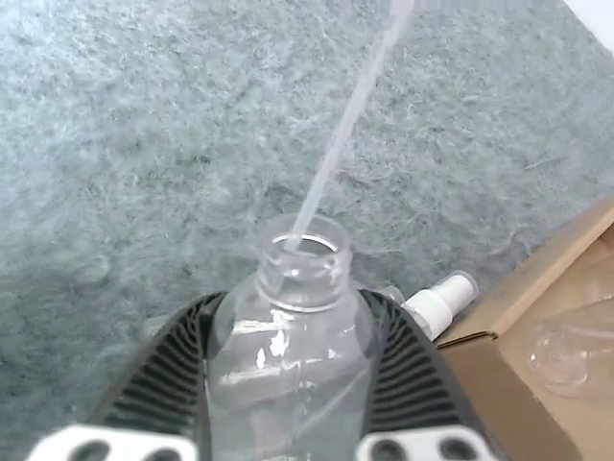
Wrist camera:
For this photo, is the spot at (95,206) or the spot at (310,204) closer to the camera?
The spot at (95,206).

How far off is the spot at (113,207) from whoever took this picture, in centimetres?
It's 20.5 centimetres away.

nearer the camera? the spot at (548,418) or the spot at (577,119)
The nearer one is the spot at (548,418).

